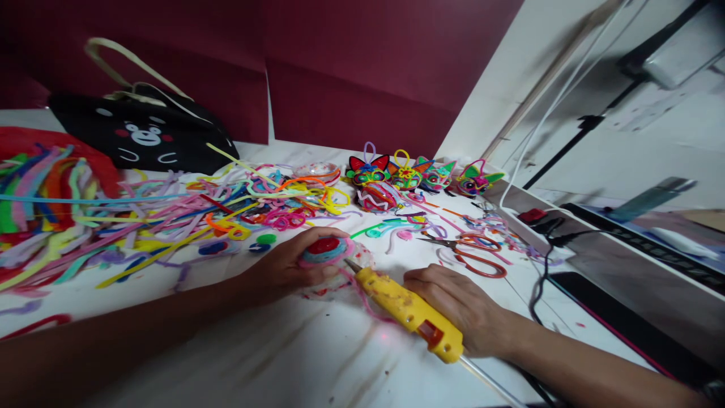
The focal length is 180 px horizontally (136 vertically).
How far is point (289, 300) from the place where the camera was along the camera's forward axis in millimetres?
202

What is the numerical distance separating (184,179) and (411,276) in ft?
1.711

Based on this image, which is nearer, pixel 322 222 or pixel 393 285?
pixel 393 285

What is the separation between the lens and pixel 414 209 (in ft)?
1.469

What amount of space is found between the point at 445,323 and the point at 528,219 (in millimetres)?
405

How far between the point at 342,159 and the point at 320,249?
41.8 cm

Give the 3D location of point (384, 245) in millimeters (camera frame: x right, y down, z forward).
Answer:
(29, 92, 317)

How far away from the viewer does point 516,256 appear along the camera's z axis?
13.62 inches

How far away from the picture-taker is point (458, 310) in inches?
5.90

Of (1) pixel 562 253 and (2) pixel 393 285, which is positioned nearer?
(2) pixel 393 285

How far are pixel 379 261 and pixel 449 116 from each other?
21.94 inches

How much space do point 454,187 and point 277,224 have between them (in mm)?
562

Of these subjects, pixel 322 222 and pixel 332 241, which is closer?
pixel 332 241

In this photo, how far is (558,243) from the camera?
0.347 meters

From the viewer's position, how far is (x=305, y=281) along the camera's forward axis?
15.9cm

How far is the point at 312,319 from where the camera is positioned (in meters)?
0.197

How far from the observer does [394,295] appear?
15.2 centimetres

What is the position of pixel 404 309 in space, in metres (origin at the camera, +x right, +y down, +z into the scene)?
(0.029, 0.111, 0.143)

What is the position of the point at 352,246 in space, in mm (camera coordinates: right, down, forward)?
(-19, 60, 201)

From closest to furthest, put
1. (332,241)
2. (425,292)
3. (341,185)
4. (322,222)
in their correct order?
(425,292) → (332,241) → (322,222) → (341,185)

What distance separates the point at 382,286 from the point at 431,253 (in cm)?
19.0

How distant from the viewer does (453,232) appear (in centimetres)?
38.3

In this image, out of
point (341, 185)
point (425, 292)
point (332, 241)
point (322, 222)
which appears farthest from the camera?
point (341, 185)
